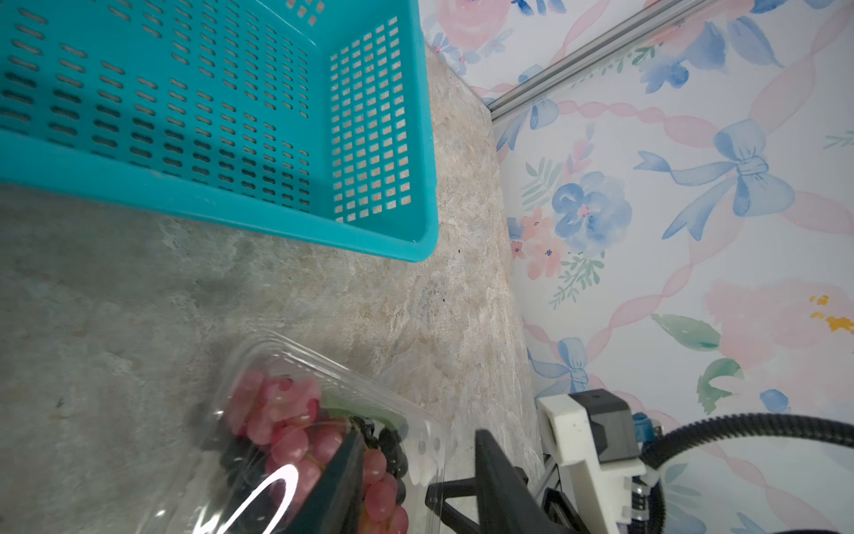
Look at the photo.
> Camera-to-teal basket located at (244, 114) range?
(1) 0.233 m
(2) 0.059 m
(3) 0.093 m
(4) 0.147 m
(1) 0.233 m
> What planar move lines the claw up with the teal basket, no forward motion?
(1) right by 0.137 m and up by 0.086 m
(2) left by 0.137 m and up by 0.086 m
(3) right by 0.137 m and down by 0.086 m
(4) left by 0.137 m and down by 0.086 m
(2) left by 0.137 m and up by 0.086 m
